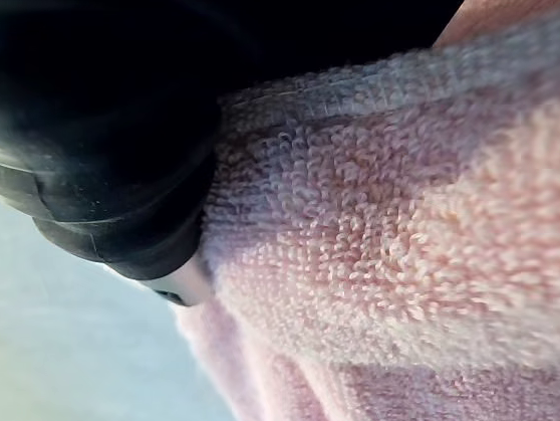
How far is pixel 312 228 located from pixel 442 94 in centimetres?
3.9

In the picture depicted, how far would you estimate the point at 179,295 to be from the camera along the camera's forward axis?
81 millimetres

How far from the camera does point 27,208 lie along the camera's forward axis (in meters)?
0.06

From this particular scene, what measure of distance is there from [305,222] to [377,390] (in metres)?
0.06

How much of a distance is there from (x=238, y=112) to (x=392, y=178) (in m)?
0.04

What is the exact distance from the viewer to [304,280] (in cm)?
6.7

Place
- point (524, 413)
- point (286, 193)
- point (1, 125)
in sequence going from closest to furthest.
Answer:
1. point (1, 125)
2. point (286, 193)
3. point (524, 413)

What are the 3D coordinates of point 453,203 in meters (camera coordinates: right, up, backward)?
(0.037, 0.001, -0.069)

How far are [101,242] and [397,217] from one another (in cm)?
6.3

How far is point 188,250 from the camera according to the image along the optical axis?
70 millimetres

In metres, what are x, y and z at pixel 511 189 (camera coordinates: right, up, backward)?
(0.047, 0.004, -0.065)

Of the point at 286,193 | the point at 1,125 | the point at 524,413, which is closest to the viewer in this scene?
the point at 1,125

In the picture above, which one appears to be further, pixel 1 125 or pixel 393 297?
pixel 393 297

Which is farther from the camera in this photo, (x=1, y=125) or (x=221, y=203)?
(x=221, y=203)

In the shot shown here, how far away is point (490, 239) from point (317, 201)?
3.8 centimetres

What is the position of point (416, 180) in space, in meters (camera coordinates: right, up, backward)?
(0.030, 0.006, -0.069)

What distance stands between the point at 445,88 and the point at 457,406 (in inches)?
3.38

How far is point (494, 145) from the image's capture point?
0.07 m

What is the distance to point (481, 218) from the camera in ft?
0.22

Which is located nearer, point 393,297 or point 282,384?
point 393,297

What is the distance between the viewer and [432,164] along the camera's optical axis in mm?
69

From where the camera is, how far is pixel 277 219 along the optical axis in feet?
0.21

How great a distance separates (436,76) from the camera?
67 mm
